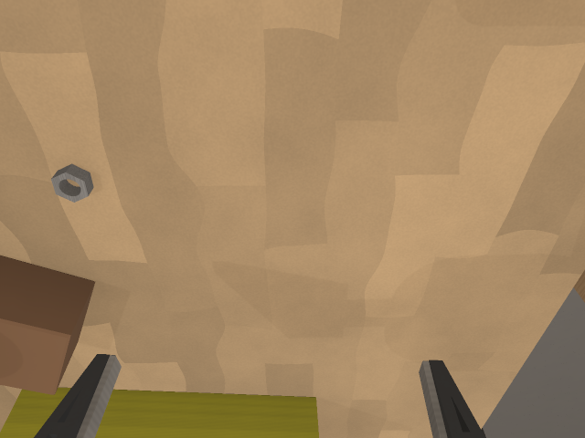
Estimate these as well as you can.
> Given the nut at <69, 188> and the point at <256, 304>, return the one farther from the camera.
The more distant is the point at <256, 304>.
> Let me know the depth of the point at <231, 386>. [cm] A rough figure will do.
Around 21 centimetres.
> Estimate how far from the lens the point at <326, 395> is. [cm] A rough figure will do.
Somewhere near 22 centimetres.
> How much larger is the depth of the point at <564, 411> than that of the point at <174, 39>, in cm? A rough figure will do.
Approximately 212 centimetres.
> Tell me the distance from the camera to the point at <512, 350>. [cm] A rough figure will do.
That's 20 centimetres.
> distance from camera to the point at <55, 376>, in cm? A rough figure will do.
The point at <55, 376> sits about 15 centimetres away.
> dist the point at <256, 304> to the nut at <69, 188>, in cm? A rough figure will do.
Somewhere around 8 centimetres.
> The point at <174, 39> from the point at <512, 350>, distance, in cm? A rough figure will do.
Close to 19 centimetres.
